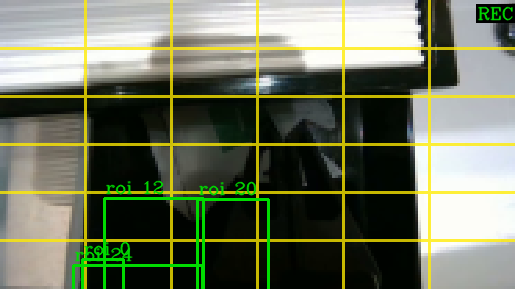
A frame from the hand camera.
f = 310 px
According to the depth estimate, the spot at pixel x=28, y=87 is 9 centimeters from the camera.
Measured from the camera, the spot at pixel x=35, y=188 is 14 centimeters away.
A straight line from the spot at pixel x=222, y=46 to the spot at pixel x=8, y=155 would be 11 centimeters long.
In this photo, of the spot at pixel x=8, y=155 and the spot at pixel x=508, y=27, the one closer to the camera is the spot at pixel x=8, y=155.
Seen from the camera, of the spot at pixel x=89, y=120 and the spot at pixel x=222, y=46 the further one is the spot at pixel x=89, y=120.
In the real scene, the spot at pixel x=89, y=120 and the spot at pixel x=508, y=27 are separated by 40 centimeters, point to point.
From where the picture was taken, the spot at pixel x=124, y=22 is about 9 centimeters away.
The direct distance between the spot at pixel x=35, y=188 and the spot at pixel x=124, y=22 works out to 9 centimeters.
